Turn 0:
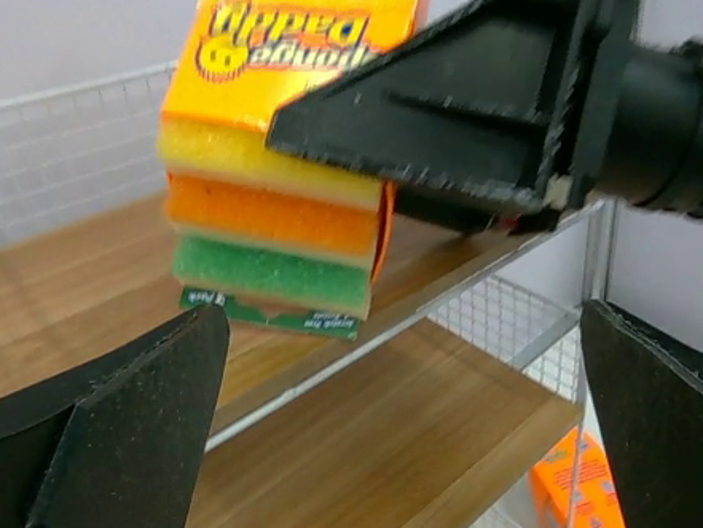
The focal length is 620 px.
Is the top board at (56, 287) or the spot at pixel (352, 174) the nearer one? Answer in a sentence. It's the spot at pixel (352, 174).
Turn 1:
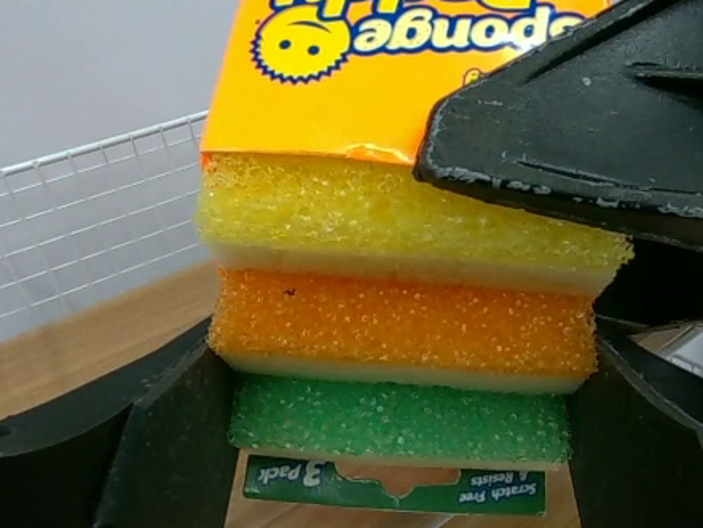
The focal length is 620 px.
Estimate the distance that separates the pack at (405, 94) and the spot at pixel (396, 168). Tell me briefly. Close to 1.3cm.
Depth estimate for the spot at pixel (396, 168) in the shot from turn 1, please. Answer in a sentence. I'd say 9.6cm.
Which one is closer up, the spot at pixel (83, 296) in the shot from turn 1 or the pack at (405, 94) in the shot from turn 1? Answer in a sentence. The pack at (405, 94) in the shot from turn 1 is closer to the camera.
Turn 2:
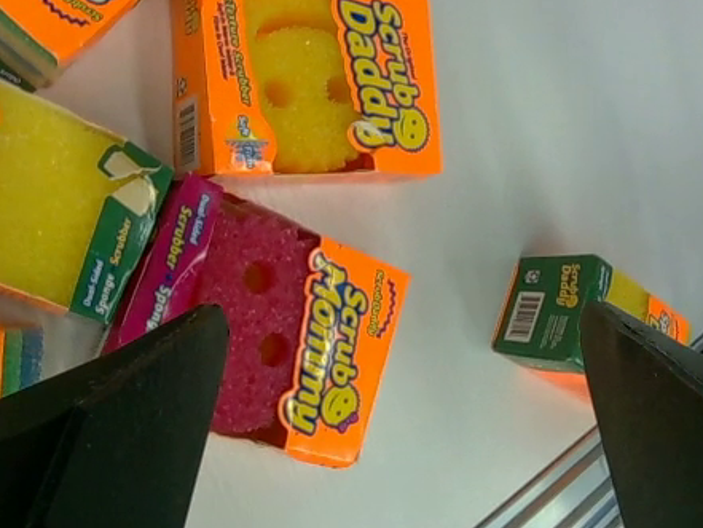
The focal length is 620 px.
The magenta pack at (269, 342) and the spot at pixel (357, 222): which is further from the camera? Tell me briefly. Farther: the spot at pixel (357, 222)
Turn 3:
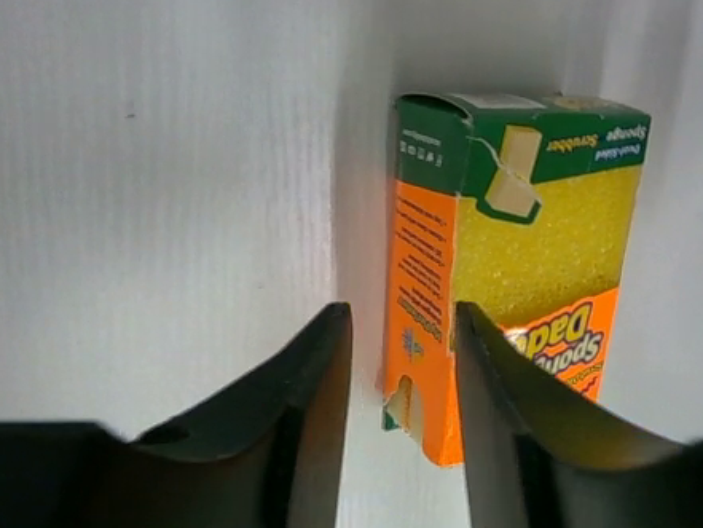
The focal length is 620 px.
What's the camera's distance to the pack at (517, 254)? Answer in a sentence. It's roughly 18.8cm from the lens.
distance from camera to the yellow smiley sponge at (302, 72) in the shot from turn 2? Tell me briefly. Looks like 30.9cm.
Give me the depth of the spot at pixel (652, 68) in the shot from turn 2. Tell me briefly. Estimated at 52.9cm.
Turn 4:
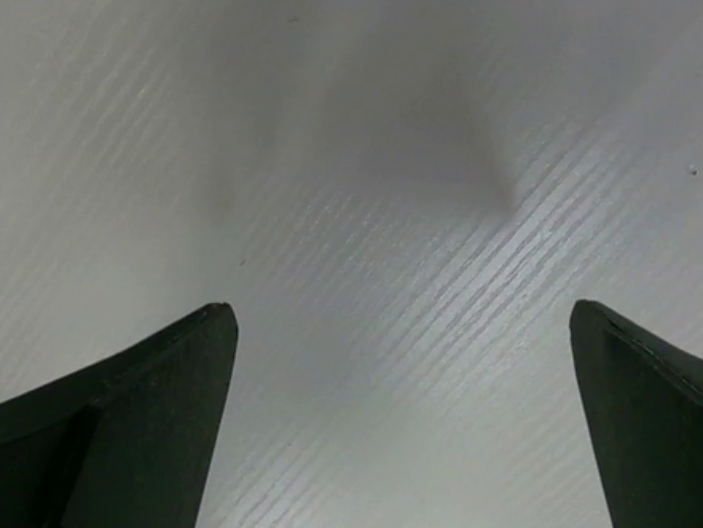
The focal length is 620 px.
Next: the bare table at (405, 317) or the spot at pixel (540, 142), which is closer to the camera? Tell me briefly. The spot at pixel (540, 142), by the look of it.
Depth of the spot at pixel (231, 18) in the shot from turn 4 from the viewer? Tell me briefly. 15.1cm from the camera.
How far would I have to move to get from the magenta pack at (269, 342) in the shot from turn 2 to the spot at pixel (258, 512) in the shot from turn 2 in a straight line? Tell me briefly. ~10.0cm
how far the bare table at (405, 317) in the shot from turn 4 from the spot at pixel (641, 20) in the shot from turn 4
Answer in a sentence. That's roughly 10.3cm.
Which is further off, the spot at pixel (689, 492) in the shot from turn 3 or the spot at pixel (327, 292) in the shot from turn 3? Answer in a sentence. The spot at pixel (327, 292) in the shot from turn 3 is further.
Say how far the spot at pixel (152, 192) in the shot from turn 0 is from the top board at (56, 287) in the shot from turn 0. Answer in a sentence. I'd say 10.9cm.
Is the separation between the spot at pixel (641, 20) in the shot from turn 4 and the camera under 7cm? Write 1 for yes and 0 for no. 0
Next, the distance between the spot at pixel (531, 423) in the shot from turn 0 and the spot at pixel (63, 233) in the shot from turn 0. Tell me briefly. Best guess: 29.7cm.
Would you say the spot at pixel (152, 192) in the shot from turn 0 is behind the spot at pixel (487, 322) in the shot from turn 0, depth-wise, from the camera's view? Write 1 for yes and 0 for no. 0
